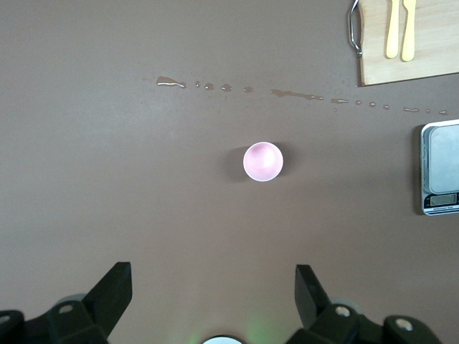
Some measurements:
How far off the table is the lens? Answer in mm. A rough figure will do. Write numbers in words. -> Six hundred seventeen millimetres.
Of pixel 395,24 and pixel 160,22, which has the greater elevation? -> Pixel 395,24.
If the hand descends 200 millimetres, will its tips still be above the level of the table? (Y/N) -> Y.
